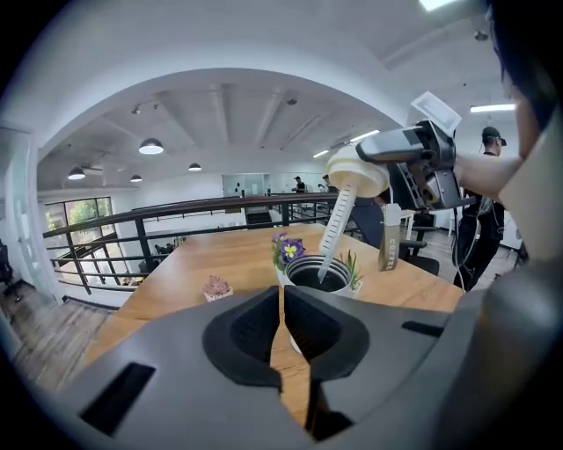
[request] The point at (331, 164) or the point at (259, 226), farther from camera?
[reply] point at (259, 226)
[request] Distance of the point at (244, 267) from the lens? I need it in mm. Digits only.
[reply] 463
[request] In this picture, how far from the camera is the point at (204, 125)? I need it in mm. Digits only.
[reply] 3191
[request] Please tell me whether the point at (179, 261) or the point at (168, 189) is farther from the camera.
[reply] point at (168, 189)
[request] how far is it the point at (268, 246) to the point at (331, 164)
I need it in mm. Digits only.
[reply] 548
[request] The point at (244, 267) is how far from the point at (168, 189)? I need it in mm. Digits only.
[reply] 6256
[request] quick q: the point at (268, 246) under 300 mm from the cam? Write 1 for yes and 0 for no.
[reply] 0
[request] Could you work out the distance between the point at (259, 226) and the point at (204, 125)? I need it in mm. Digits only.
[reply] 4246
